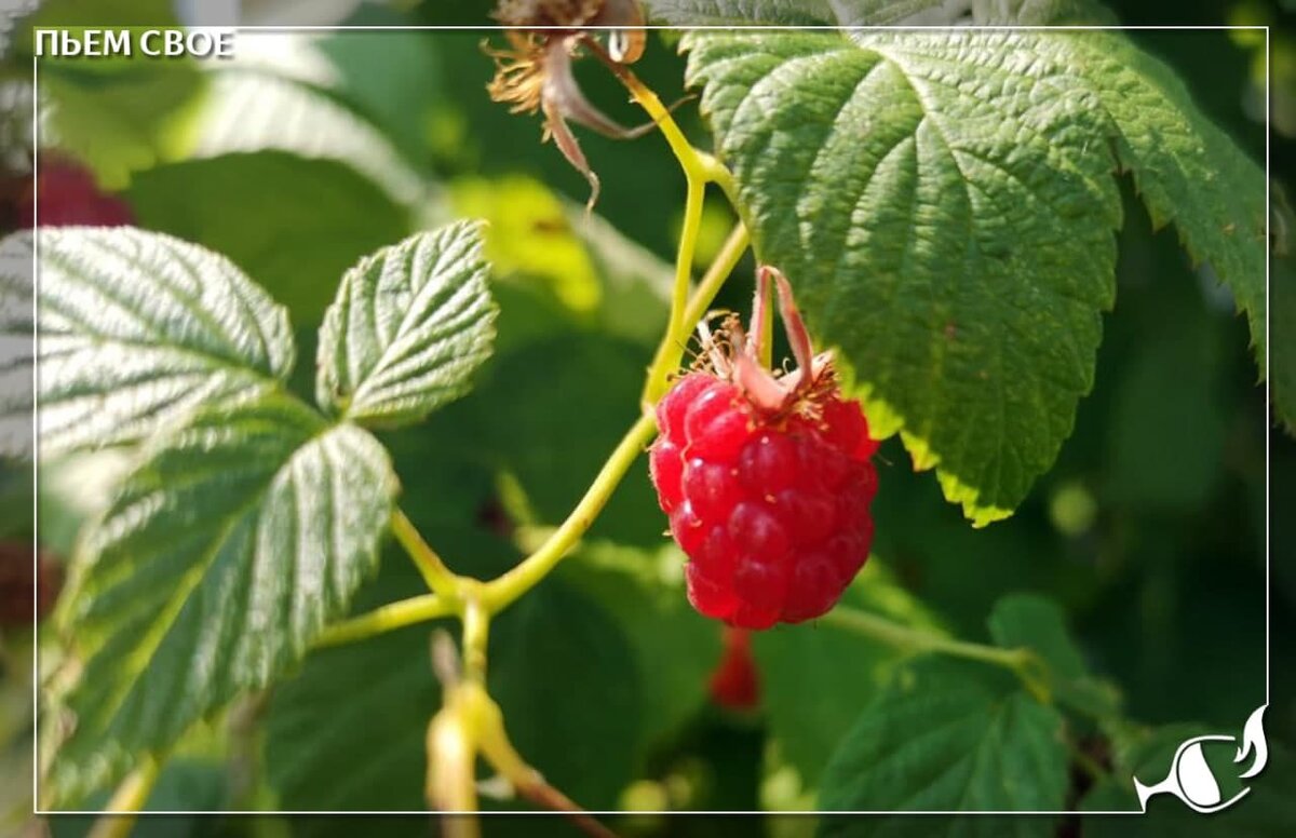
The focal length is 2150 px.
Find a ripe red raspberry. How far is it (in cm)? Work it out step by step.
Pixel: (764, 478)
Opposite edges: (760, 271), (773, 623)
Span in pixels = sqrt((773 - 760)^2 + (623 - 271)^2) = 352 px
Real span ≈ 3.1 cm
Distance from the camera = focal length * real span / span in pixels = 2150 * 3.1 / 352 = 18.9 cm
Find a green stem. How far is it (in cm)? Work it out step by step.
Pixel: (941, 645)
Opposite edges: (824, 615), (1044, 676)
Span in pixels = sqrt((1044 - 824)^2 + (676 - 615)^2) = 228 px
Real span ≈ 2.5 cm
Distance from the camera = focal length * real span / span in pixels = 2150 * 2.5 / 228 = 23.6 cm
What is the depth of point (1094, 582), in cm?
30.2
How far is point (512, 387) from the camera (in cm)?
27.8
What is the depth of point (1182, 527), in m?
0.296
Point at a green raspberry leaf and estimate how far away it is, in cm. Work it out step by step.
Pixel: (968, 216)
Opposite edges: (688, 77), (1259, 341)
Span in pixels = sqrt((1259 - 688)^2 + (341 - 77)^2) = 629 px
Real span ≈ 5.4 cm
Distance from the camera = focal length * real span / span in pixels = 2150 * 5.4 / 629 = 18.5 cm
